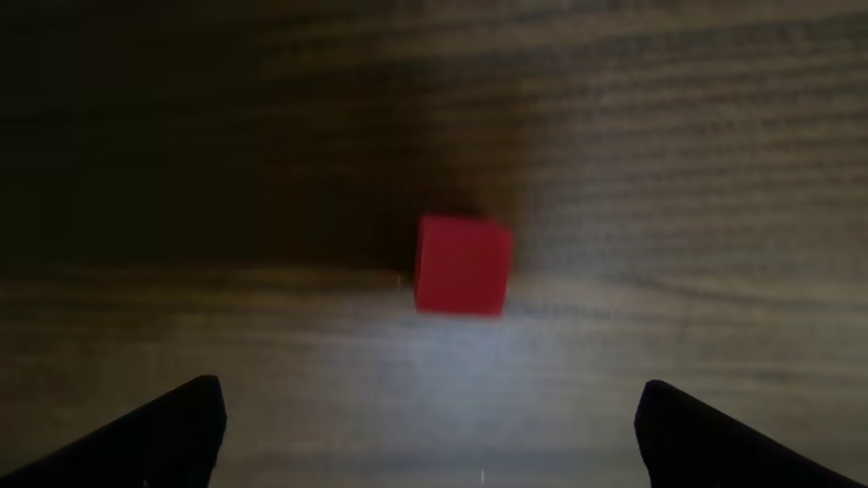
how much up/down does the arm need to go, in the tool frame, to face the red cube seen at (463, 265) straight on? 0.012 metres up.
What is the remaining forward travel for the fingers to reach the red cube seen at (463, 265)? 0.043 metres.
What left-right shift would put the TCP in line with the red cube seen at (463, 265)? 0.010 metres right.
